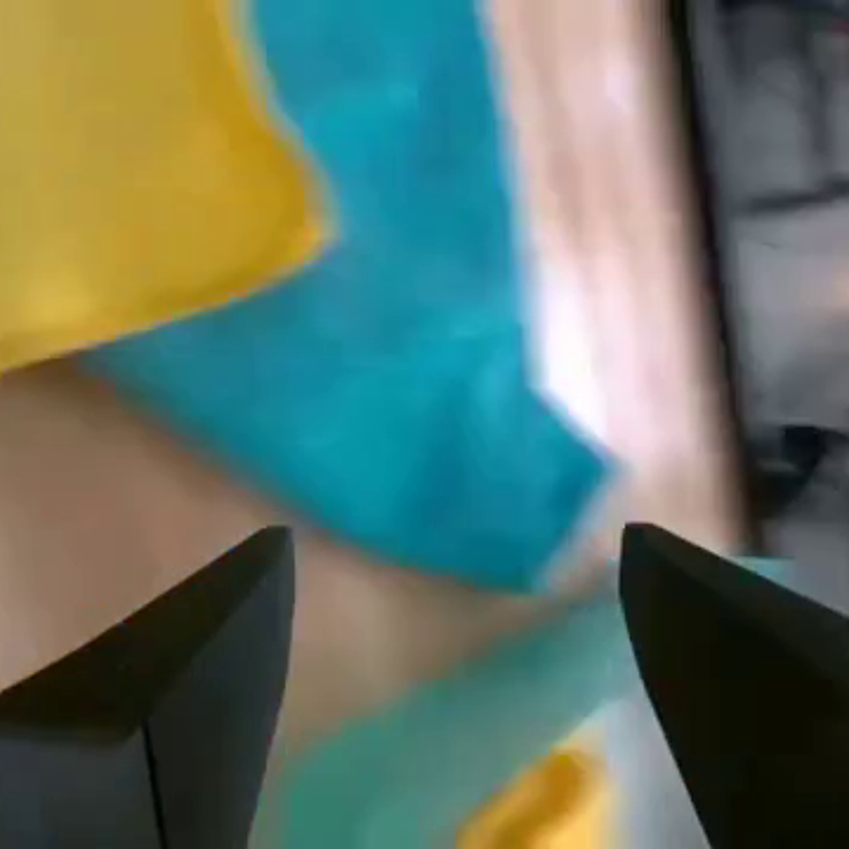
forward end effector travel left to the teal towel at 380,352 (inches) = 5
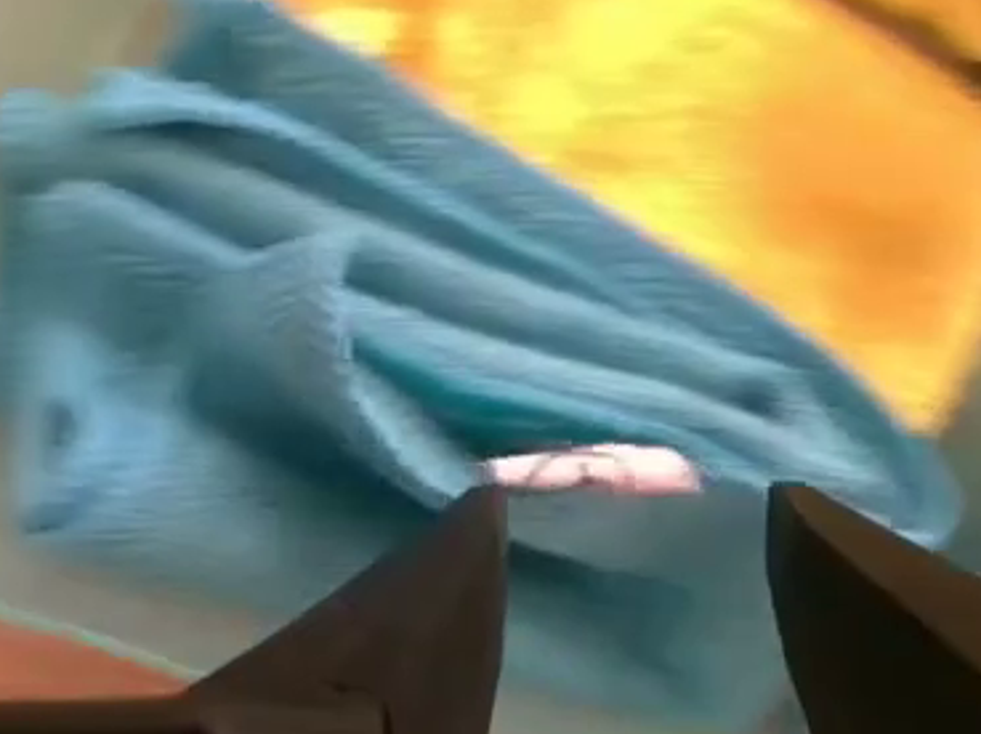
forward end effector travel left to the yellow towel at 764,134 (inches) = 3
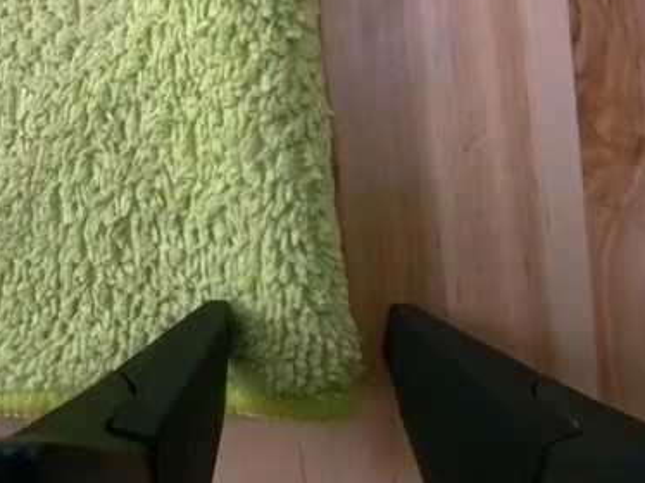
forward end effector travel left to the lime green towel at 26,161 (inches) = 1
